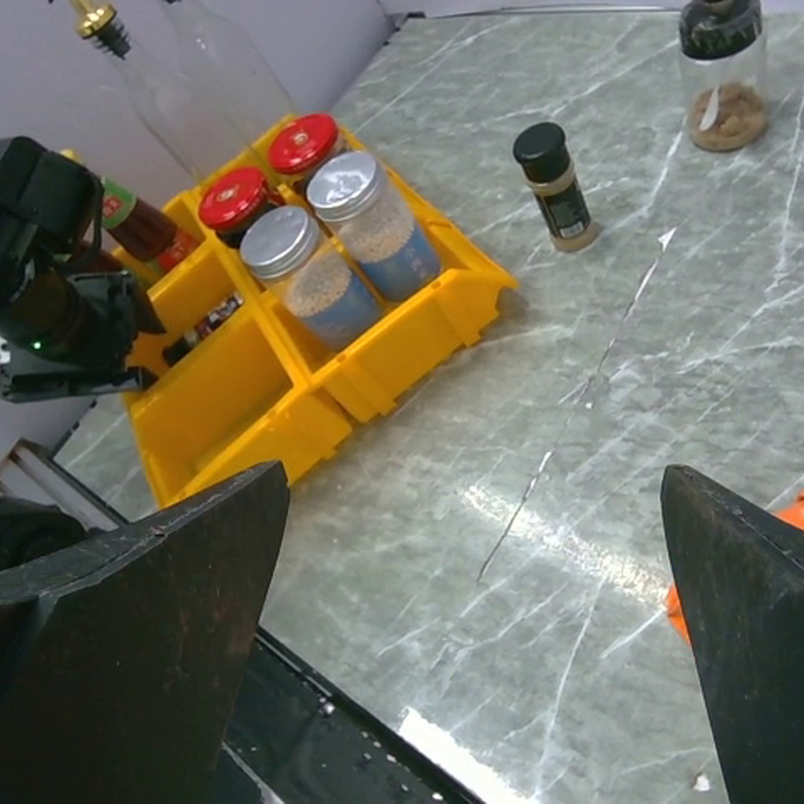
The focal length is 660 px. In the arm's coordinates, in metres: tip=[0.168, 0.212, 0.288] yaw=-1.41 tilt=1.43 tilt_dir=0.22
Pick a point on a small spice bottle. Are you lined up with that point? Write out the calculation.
Small spice bottle: pixel (541, 154)
Going straight down, the gripper lands at: (670, 673)
Error right in the picture ≈ -0.033 m
Error up in the picture ≈ 0.342 m
Picture right, in the arm's axes = (cos(yaw), sin(yaw)) = (cos(-1.41), sin(-1.41)) = (0.160, -0.987)
Picture up, in the arm's axes = (-sin(yaw), cos(yaw)) = (0.987, 0.160)
Move = error right * picture right + error up * picture up = -0.033 * (0.160, -0.987) + 0.342 * (0.987, 0.160) = (0.332, 0.087) m
Target = tip + move = (0.168, 0.212) + (0.332, 0.087) = (0.500, 0.299) m
Length of the move = sqrt(0.332^2 + 0.087^2) = 0.343 m
Lined up (within 0.02 m)? 0.343 >= 0.02, so no
